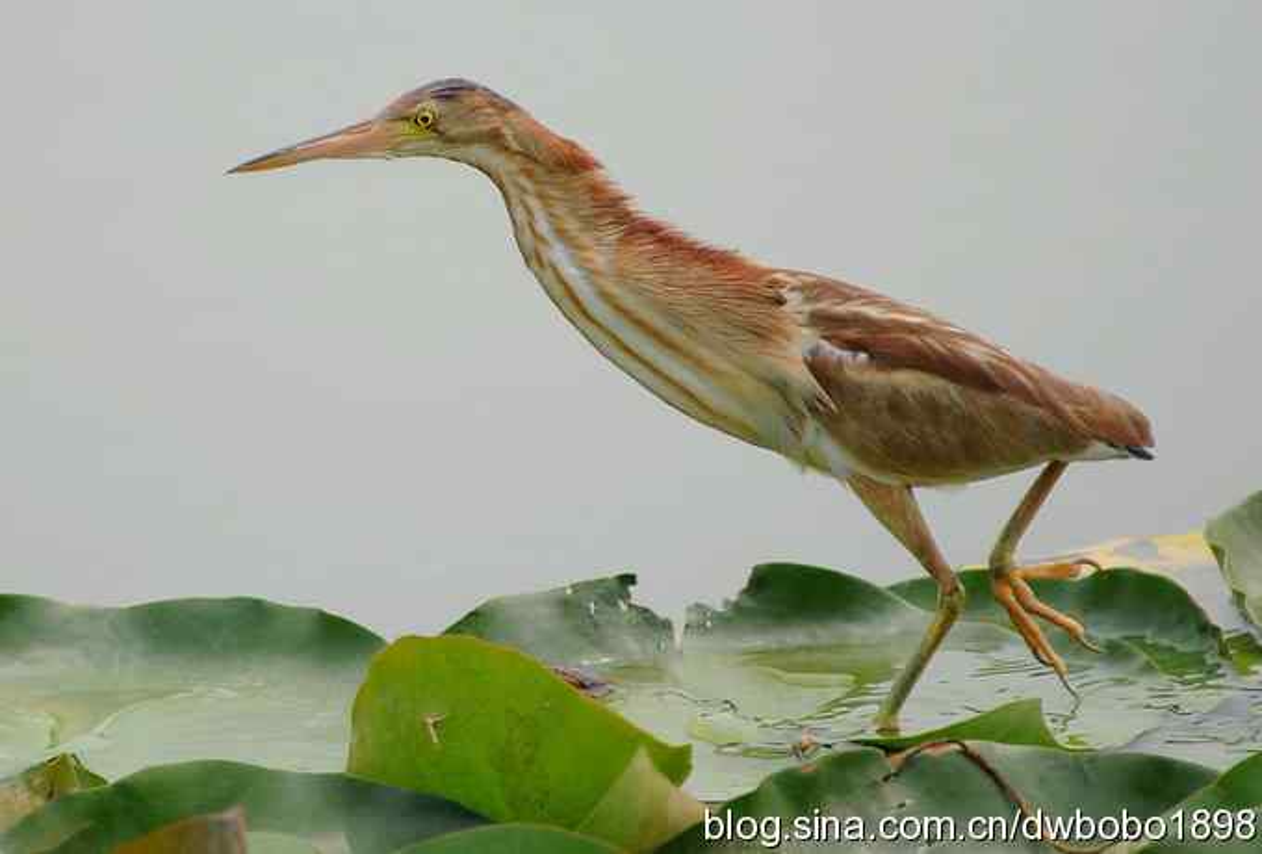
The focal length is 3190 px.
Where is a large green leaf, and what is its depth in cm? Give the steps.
Pixel: (852, 659)
Opposite edges: (457, 626), (1242, 676)
Span in the image = √((1242 − 457)² + (676 − 626)²) = 787 px
Actual span ≈ 27.0 cm
Distance from the camera = focal length × actual span ÷ span in the image = 3190 × 27.0 ÷ 787 = 109.4 cm
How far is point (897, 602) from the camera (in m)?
1.14
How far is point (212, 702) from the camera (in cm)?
104.6
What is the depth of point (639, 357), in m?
1.05
